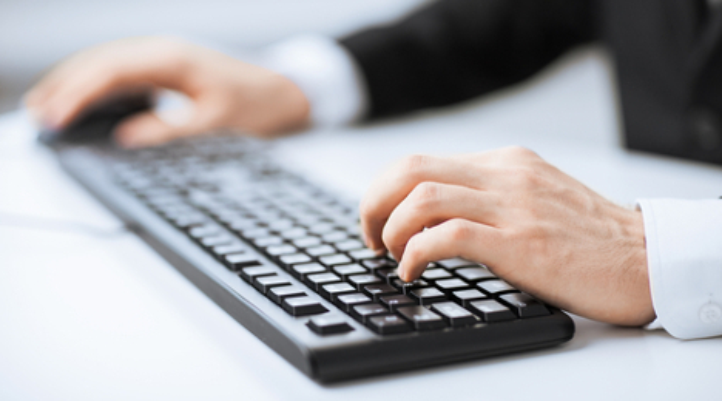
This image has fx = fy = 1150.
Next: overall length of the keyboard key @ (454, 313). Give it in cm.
about 1.9 cm
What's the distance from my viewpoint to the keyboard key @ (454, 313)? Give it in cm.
about 47.5 cm
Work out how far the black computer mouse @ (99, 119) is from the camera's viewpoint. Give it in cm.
about 95.5 cm
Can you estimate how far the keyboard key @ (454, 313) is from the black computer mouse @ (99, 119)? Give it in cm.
about 55.6 cm
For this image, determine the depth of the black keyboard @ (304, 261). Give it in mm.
about 540 mm
